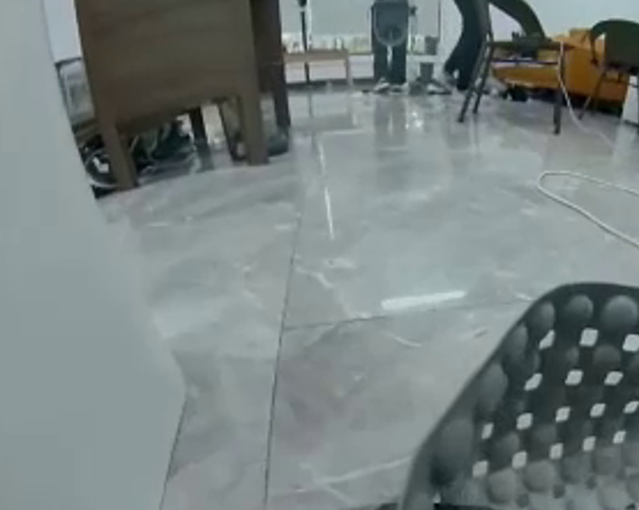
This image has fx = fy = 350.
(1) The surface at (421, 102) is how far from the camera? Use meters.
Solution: 2.25
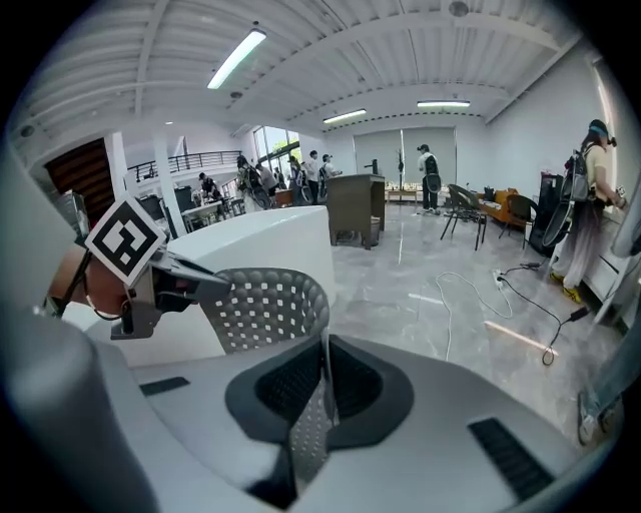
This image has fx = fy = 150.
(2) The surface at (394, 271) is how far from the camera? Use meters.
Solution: 1.14
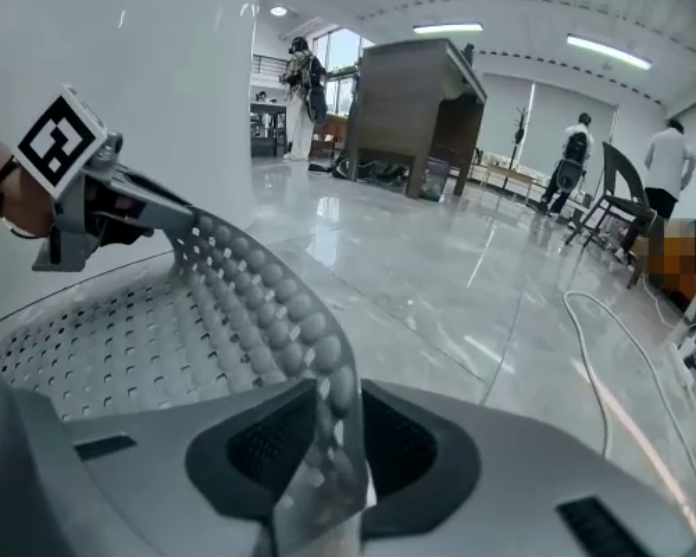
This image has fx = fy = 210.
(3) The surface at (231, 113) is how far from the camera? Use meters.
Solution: 0.28
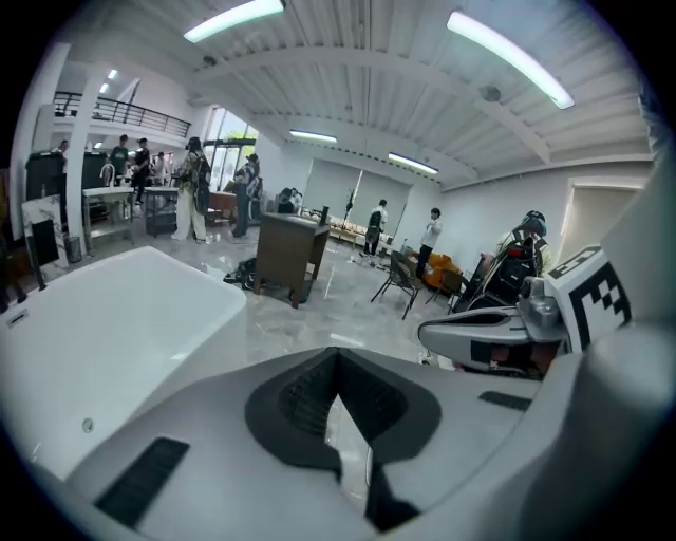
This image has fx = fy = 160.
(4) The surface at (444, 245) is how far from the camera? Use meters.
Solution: 3.66
